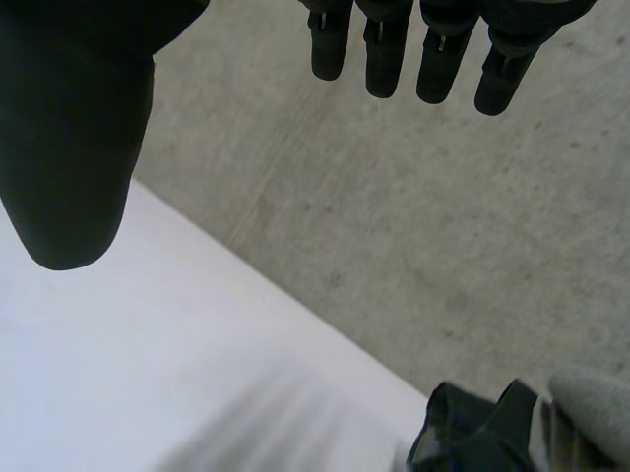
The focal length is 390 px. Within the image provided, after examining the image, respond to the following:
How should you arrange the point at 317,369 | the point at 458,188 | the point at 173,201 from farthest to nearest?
the point at 173,201, the point at 458,188, the point at 317,369

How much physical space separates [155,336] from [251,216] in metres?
0.373

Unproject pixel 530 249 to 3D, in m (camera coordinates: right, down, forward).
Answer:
(0.329, 0.025, 0.580)

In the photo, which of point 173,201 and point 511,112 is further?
point 173,201

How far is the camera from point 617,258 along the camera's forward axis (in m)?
0.546

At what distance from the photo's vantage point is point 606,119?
1.798 ft

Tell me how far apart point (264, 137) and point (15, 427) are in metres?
0.572

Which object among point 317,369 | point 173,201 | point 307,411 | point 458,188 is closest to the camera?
point 307,411

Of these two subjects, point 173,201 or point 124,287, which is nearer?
point 124,287

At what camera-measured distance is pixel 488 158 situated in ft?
1.957

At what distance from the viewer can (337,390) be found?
18.95 inches

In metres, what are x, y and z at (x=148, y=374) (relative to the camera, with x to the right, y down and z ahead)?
(-0.139, 0.120, 0.328)

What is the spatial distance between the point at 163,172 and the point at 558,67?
2.323 feet

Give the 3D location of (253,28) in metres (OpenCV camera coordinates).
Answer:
(-0.108, -0.382, 0.718)

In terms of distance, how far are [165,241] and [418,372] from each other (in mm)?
456

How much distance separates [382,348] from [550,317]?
0.850 ft

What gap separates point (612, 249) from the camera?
21.55 inches

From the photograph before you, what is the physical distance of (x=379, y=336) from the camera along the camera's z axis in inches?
25.68

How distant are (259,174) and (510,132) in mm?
423

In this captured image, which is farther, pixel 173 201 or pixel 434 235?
pixel 173 201

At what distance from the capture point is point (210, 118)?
0.749 metres

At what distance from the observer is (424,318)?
0.630 meters

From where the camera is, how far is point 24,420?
23.9 centimetres
